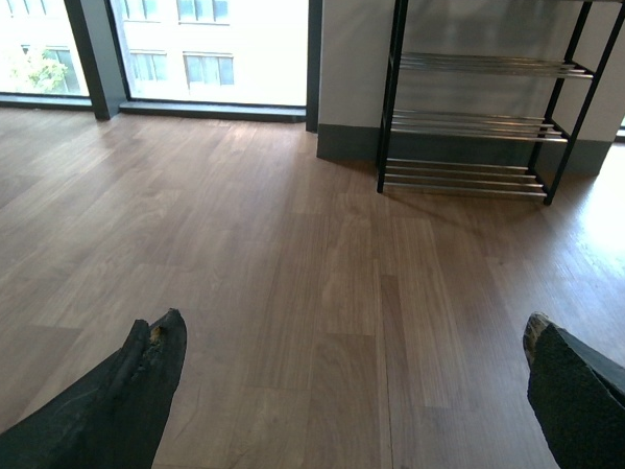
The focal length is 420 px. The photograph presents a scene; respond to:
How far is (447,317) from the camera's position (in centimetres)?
80.3

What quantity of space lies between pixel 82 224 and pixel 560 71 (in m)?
1.367

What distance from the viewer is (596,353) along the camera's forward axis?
0.083 m

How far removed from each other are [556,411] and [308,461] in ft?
1.858

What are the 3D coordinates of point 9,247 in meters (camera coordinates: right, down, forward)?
(-0.721, 0.030, 0.986)

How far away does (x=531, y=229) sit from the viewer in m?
1.073

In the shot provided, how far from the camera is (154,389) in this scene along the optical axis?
0.083m

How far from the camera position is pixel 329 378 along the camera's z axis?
686 millimetres

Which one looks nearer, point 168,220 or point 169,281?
point 169,281

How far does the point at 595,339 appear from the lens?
2.500 feet

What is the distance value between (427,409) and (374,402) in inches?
3.25

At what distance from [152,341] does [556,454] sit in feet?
0.286

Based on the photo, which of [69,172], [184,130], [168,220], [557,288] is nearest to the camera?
[557,288]

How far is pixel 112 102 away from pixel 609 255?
1.843 m

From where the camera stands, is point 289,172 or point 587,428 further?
point 289,172

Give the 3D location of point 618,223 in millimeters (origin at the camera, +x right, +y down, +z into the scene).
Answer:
(819, -31, 1103)

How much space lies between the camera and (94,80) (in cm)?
167.9

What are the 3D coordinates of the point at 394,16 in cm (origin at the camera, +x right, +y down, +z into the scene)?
(23.6, -62.3, 118.4)

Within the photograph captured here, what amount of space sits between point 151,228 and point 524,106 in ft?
3.816

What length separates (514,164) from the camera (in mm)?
1400

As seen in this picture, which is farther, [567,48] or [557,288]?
[567,48]

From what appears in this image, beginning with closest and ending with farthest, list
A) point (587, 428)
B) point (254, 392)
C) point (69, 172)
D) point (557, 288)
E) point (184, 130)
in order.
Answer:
point (587, 428) < point (254, 392) < point (557, 288) < point (69, 172) < point (184, 130)

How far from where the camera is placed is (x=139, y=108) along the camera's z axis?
181.0 cm
